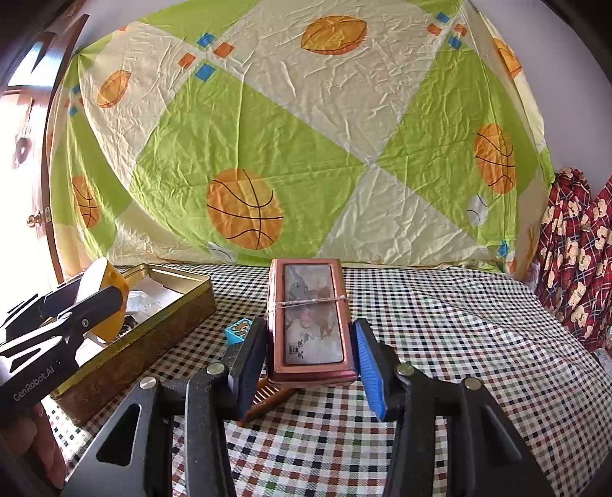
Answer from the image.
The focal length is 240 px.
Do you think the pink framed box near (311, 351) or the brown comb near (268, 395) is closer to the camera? the pink framed box
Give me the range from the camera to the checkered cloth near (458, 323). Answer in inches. 11 inches
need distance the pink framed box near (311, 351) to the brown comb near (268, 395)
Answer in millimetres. 111 millimetres
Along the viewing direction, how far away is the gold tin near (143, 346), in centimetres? 20 centimetres
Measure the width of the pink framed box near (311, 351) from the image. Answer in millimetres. 40 millimetres
